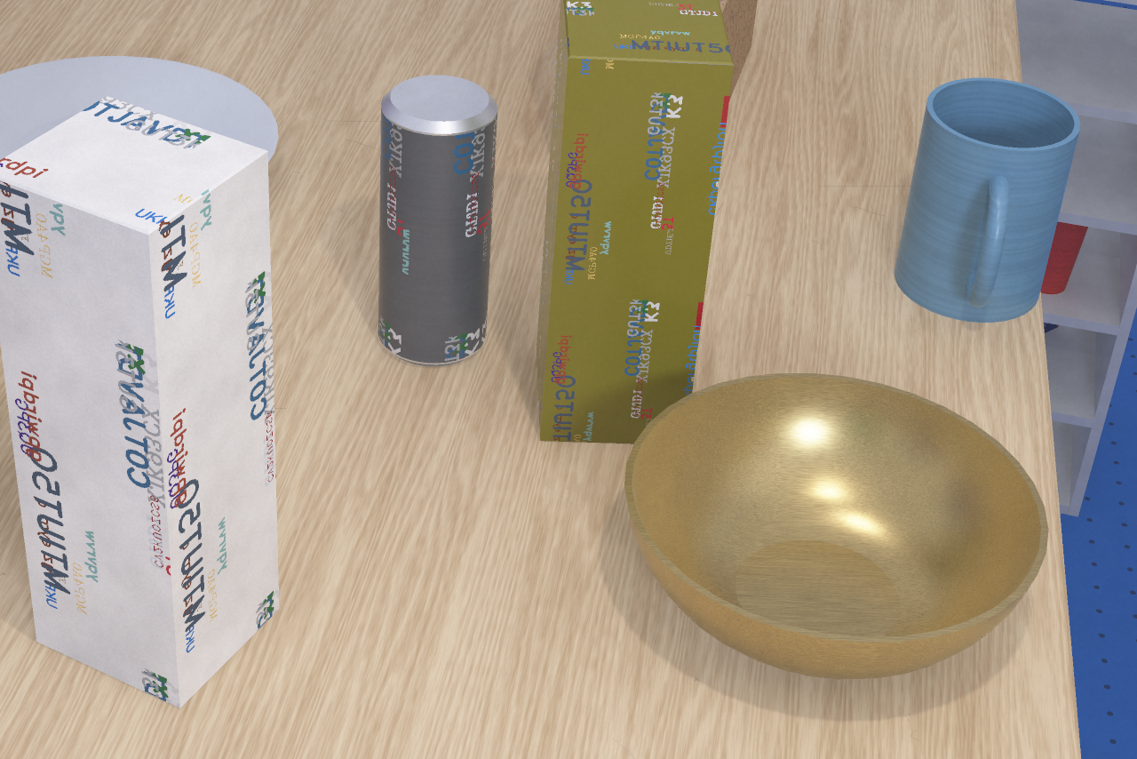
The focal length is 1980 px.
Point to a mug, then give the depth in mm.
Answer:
(985, 198), 984 mm

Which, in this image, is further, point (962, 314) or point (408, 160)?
point (962, 314)

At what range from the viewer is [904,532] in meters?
0.865

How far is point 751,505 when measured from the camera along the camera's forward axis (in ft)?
2.865

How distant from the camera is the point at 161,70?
115.6 centimetres

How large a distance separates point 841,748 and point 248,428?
10.25 inches

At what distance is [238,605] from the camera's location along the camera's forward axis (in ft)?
2.561

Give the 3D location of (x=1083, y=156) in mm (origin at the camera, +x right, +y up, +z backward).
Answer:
(587, 254, -2262)

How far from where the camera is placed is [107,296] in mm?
665

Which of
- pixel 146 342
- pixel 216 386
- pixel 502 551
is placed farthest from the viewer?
pixel 502 551

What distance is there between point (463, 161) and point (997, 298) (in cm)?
30.0

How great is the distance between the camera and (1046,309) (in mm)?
2236

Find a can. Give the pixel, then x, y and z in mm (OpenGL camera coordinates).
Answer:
[435, 218], at (-61, 74, -908)

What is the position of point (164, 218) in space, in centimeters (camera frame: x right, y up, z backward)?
(-13.2, 5.3, -64.8)

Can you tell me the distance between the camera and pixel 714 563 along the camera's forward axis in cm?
84.7

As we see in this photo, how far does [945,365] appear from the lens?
3.252 ft

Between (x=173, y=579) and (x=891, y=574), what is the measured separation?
0.310 metres

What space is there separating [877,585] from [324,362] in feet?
0.952

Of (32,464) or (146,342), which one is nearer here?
(146,342)
